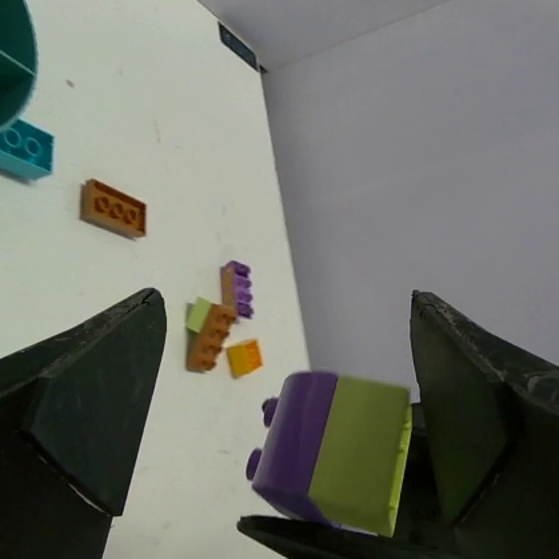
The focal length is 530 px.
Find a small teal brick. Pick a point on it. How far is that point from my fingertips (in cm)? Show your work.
Where the fingertips would meet: at (286, 302), depth ≈ 14.9 cm
Small teal brick: at (19, 151), depth ≈ 36.1 cm
Forward = object depth - fingertip depth = 36.1 - 14.9 = 21.2 cm
Right of the fingertips ≈ -19.3 cm
Down from the fingertips ≈ -8.1 cm
Straight-line distance = √(forward² + right² + down²) = √(21.2² + (-19.3)² + (-8.1)²) = 29.8 cm
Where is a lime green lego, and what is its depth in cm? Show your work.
Position in the image: (358, 475)
Edge pixels: (348, 525), (376, 381)
Apparent size = √((376 - 348)² + (525 - 381)²) = 147 px
Actual size ≈ 3.4 cm
Depth = focal length · actual size / apparent size = 530 · 3.4 / 147 = 12.3 cm
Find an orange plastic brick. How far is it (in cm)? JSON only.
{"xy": [108, 208], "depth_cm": 43.6}
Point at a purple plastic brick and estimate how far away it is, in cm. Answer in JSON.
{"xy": [286, 462], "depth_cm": 13.0}
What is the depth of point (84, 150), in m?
0.44
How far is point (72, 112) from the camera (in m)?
0.44
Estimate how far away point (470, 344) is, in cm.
10.0
